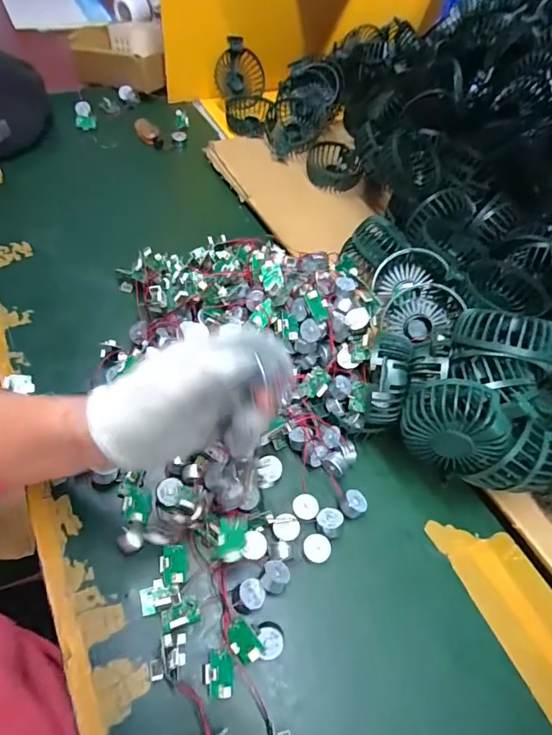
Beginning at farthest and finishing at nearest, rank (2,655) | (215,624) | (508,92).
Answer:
(508,92) > (215,624) > (2,655)

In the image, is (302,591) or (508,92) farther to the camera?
(508,92)

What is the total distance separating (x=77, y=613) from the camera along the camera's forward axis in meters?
0.315

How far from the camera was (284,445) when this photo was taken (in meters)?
0.423

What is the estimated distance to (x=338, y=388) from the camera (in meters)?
0.430

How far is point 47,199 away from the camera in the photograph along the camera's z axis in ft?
2.259

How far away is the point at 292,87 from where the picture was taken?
2.483 ft

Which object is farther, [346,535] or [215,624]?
[346,535]

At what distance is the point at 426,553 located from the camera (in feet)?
1.254

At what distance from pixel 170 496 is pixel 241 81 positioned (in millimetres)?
770

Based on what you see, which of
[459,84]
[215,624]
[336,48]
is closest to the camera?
[215,624]

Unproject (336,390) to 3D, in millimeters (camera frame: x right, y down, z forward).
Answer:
(61, 27, 431)

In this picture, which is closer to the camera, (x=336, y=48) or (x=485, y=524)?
(x=485, y=524)

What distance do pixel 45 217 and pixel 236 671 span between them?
0.675 metres

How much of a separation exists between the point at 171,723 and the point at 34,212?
69.3 centimetres

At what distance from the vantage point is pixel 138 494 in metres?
0.379

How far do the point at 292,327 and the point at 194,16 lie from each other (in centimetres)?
72.6

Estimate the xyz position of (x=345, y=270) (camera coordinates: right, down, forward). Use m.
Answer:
(0.079, -0.105, 0.497)

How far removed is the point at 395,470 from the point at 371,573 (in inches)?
3.96

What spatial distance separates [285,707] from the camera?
302 millimetres

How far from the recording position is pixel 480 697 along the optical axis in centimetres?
32.2

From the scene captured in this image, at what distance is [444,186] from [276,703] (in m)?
0.665

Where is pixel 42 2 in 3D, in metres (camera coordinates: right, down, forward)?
(-0.601, -0.926, 1.175)
